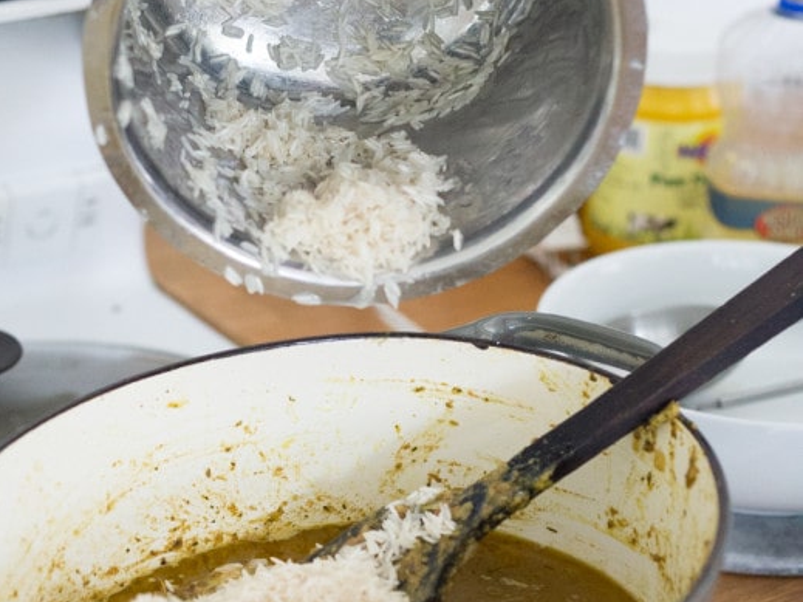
Question: Hey, which is nearer the camera, point x=681, y=121 or the stainless steel bowl @ x=355, y=54?
Answer: That would be the stainless steel bowl @ x=355, y=54.

Question: Could you check which is nearer to the camera, point x=339, y=285 or point x=594, y=296?
Answer: Point x=339, y=285, by the look of it.

Question: How far does the camera sit from point x=325, y=486, in centimetres?
Answer: 107.6 centimetres, roughly.

Question: Say how far the stainless steel bowl @ x=355, y=54 is from point x=339, y=285. [centimetres]
Answer: That's roughly 9.2 centimetres.

